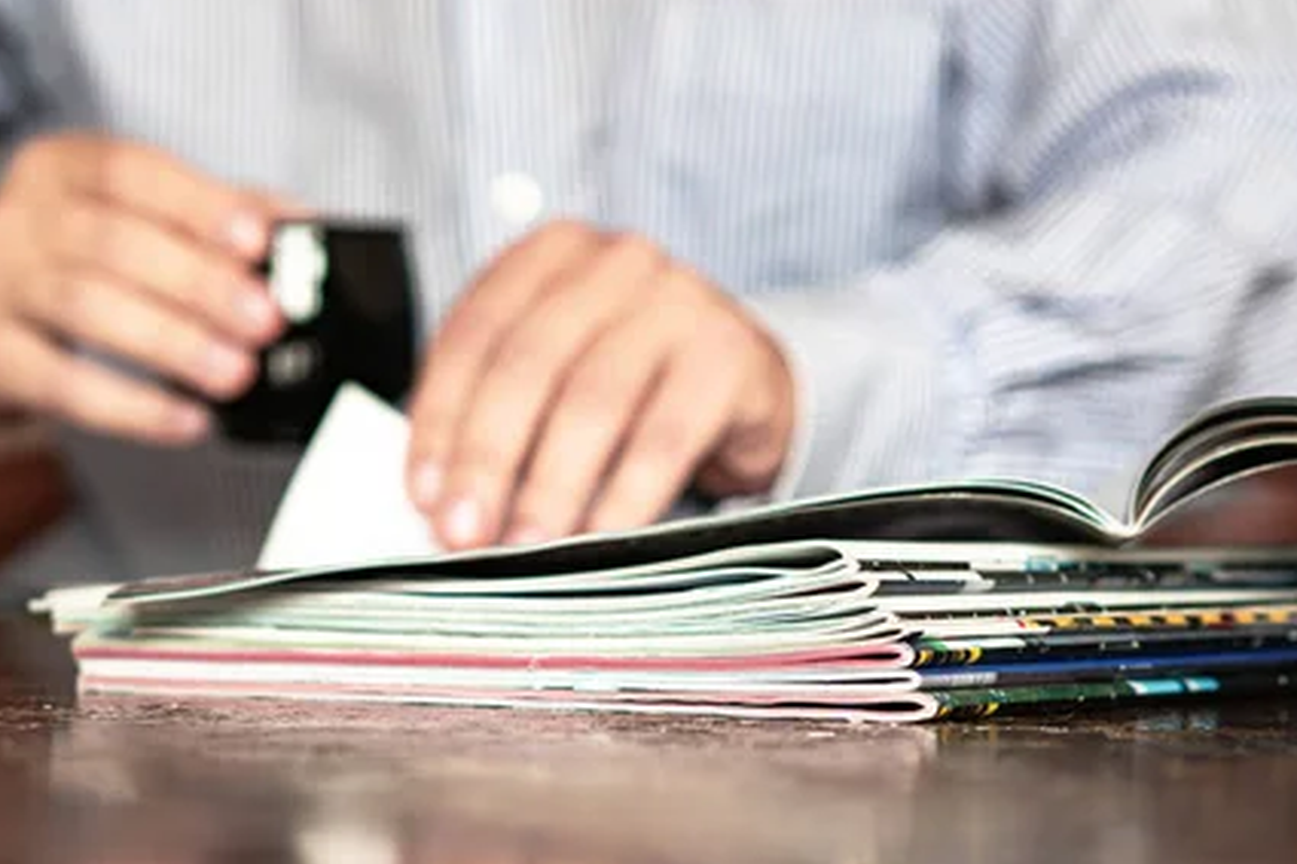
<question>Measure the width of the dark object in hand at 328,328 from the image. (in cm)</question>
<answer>5.1 centimetres</answer>
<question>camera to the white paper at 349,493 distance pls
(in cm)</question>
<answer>81.9 centimetres</answer>
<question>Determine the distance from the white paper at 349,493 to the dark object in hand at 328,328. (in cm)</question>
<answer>13.6 centimetres</answer>
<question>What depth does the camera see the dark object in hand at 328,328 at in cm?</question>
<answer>94.8 centimetres</answer>
